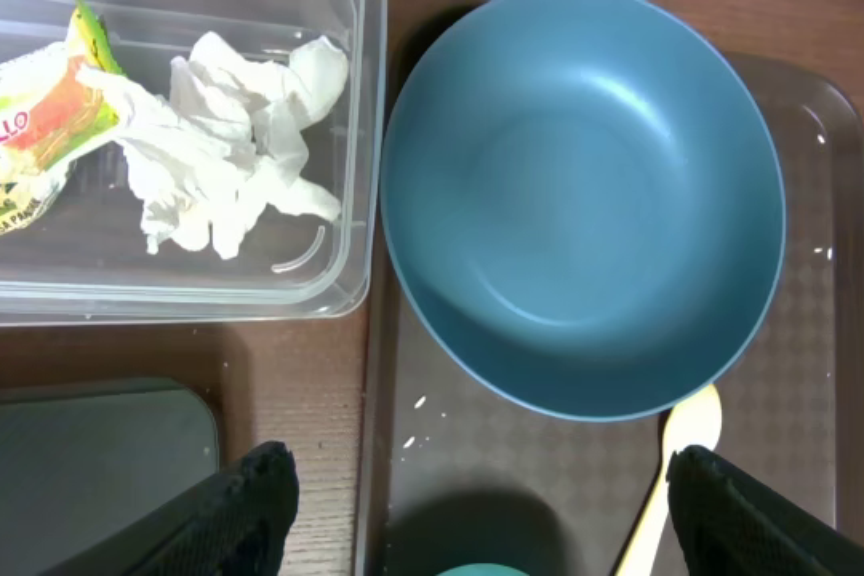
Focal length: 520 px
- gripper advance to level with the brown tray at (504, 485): 12.4 centimeters
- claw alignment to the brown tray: 1.2 centimeters right / 13.5 centimeters down
